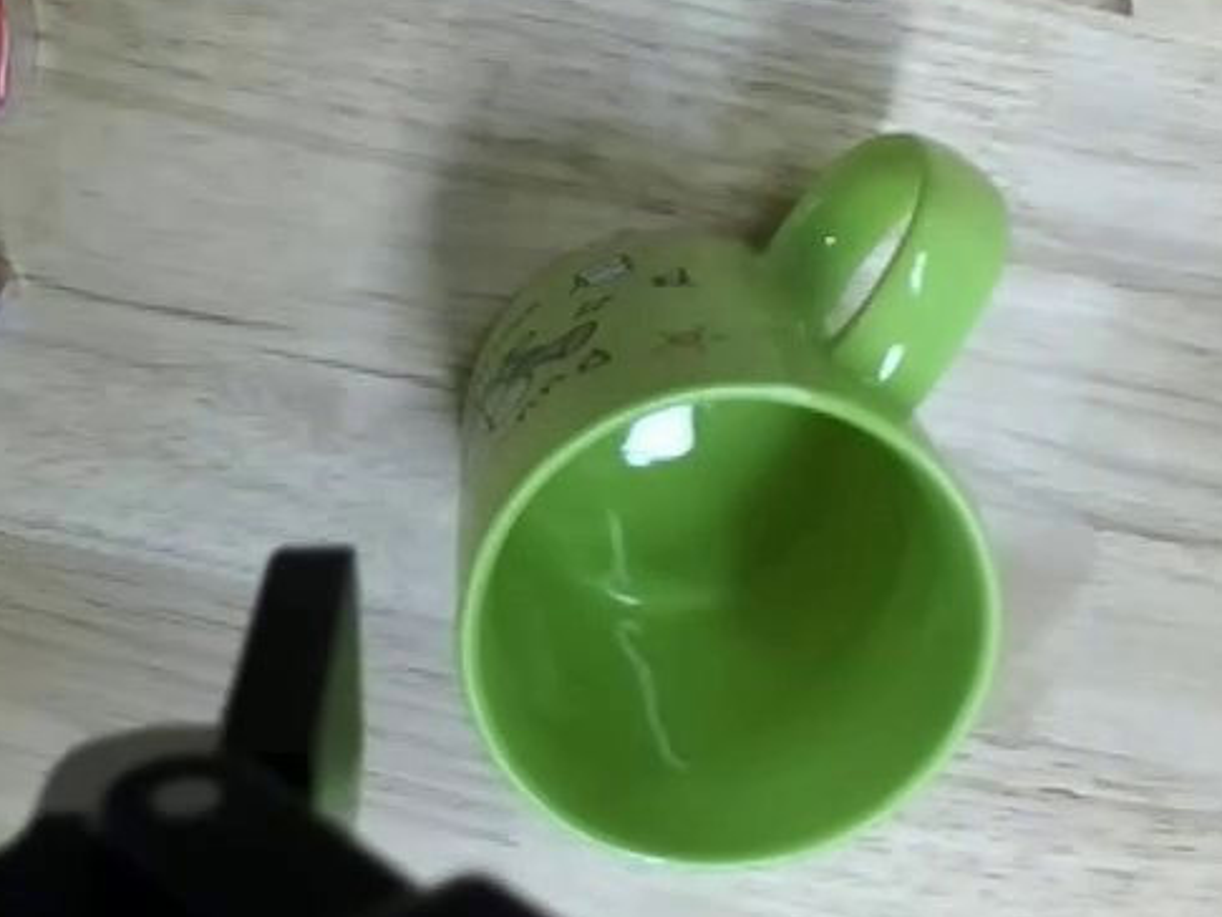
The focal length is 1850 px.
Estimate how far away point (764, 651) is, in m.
0.359
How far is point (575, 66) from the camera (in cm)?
35.3
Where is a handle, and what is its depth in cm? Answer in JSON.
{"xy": [905, 190], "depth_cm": 30.0}
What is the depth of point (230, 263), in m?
0.364
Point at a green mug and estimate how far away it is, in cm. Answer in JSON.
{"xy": [726, 631], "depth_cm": 37.1}
